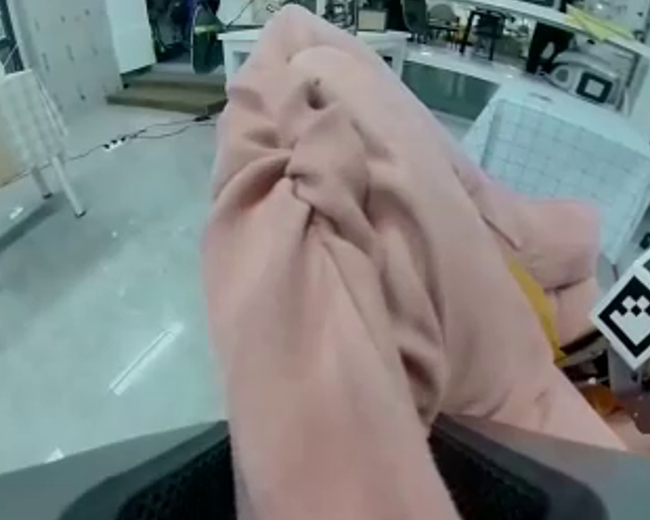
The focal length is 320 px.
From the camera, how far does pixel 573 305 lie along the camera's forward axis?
1.701ft

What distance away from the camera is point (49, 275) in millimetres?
1178

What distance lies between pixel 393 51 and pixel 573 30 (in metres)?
0.974

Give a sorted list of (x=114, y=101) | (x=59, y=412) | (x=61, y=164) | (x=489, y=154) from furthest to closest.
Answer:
(x=114, y=101) > (x=61, y=164) > (x=489, y=154) > (x=59, y=412)

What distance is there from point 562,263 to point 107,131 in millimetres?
3184

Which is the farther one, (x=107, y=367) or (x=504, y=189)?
(x=107, y=367)

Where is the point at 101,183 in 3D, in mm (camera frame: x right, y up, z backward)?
(-1390, 485, -1729)

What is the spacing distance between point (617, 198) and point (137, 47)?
4.477 metres

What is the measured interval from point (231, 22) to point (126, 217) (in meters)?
1.121

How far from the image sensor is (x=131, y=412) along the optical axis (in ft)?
2.648

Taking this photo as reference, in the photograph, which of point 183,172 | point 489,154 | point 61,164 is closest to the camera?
point 489,154

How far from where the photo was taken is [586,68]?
4.207 ft

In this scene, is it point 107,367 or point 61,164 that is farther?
point 61,164

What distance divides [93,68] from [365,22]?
319.4cm

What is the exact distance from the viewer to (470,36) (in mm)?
3834

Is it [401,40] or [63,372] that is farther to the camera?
[401,40]

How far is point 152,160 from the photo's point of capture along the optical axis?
193.6 cm

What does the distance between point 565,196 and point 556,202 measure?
0.626 m

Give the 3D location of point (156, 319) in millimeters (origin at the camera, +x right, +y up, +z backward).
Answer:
(-609, -212, -1056)

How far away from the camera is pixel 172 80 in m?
2.875

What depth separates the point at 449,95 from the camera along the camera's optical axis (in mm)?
2352

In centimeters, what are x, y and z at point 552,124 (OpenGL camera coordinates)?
(75.6, 46.2, -87.7)

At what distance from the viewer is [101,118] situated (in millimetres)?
2637
